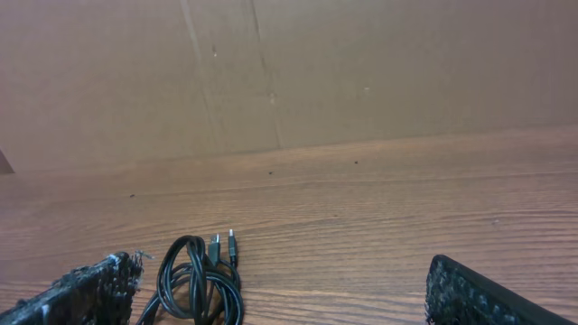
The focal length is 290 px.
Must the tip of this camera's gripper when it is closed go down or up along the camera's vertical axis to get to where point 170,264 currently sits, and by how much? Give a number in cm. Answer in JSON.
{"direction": "down", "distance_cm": 7.4}

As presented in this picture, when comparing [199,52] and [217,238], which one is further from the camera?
[199,52]

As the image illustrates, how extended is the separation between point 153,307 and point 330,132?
1.477 ft

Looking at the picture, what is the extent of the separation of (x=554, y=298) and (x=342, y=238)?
0.650ft

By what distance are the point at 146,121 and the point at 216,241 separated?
45.7 cm

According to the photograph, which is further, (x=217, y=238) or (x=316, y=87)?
(x=316, y=87)

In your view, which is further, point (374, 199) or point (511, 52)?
point (511, 52)

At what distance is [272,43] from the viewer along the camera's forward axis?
0.567 metres

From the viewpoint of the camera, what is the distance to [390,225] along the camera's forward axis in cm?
36.9

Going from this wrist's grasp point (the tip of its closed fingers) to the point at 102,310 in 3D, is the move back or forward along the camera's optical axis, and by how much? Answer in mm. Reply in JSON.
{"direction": "back", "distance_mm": 17}

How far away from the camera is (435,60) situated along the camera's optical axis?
1.728 ft

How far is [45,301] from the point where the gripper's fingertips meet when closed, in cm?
6.1

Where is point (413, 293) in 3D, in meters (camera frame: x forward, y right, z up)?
(0.279, 0.121, -0.127)

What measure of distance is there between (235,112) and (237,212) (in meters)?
0.264

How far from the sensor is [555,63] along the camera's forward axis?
496 mm

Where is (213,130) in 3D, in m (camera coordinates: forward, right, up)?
(0.673, -0.167, 0.070)

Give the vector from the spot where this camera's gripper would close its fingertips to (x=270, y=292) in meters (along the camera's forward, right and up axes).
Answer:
(0.217, -0.017, -0.105)

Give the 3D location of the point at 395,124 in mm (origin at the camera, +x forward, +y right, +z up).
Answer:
(590, 218, 75)

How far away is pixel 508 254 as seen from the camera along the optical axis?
0.299 m

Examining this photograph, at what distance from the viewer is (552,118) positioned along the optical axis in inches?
21.02

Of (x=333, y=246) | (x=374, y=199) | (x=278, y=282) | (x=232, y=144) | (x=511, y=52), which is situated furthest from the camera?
(x=232, y=144)

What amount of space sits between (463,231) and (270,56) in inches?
17.47

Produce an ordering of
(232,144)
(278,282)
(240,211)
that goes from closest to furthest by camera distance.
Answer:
(278,282) → (240,211) → (232,144)

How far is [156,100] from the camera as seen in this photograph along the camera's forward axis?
66.8 centimetres

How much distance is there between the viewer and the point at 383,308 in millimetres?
272

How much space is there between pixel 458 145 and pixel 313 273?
36.8 cm

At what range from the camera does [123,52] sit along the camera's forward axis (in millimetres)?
632
